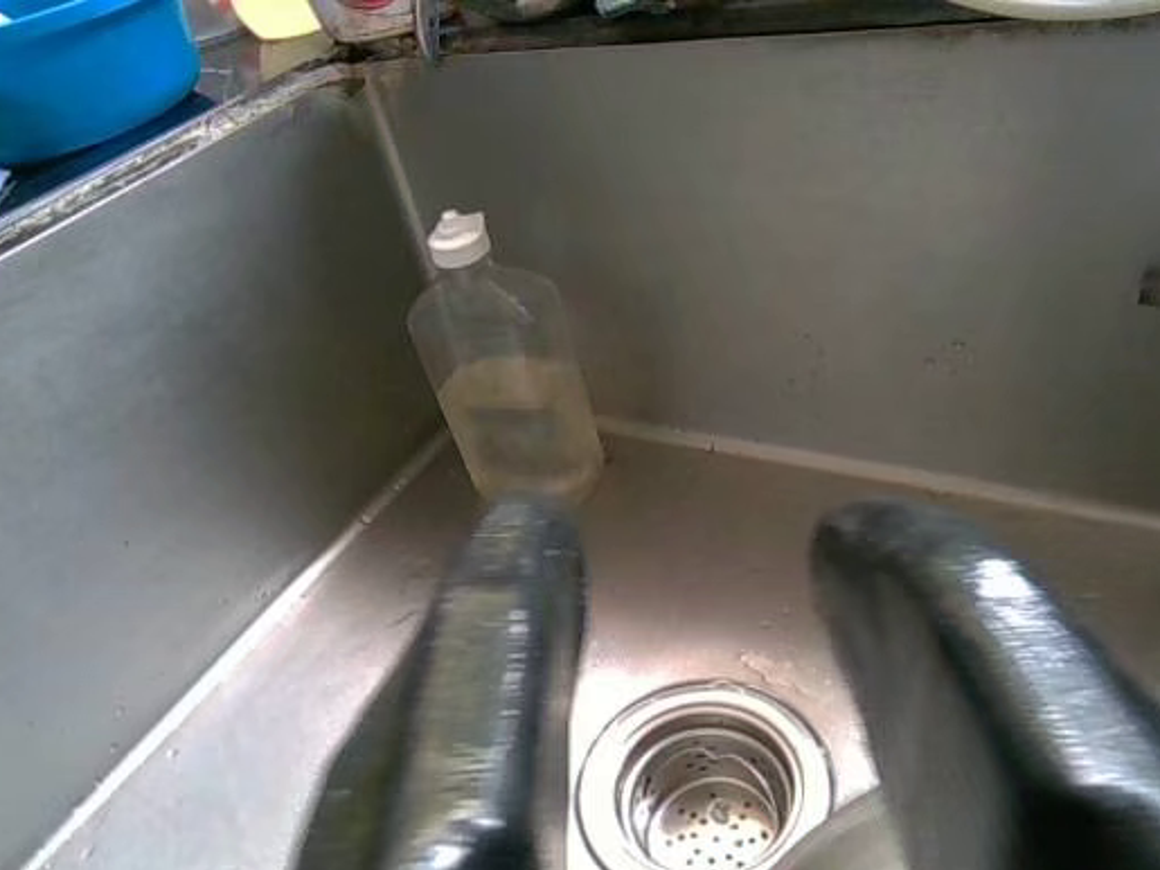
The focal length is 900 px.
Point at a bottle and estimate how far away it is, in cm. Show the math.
Pixel: (498, 384)
Endpoints: (450, 209), (544, 491)
Size in the image = √((544 - 450)² + (491 - 209)²) = 297 px
Physical size ≈ 16.4 cm
Depth = focal length × physical size / size in the image = 900 × 16.4 / 297 = 49.7 cm
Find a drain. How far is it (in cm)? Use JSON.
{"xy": [703, 789], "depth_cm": 39.7}
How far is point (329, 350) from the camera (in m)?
0.494
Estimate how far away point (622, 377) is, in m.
0.539
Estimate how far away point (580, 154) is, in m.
0.449
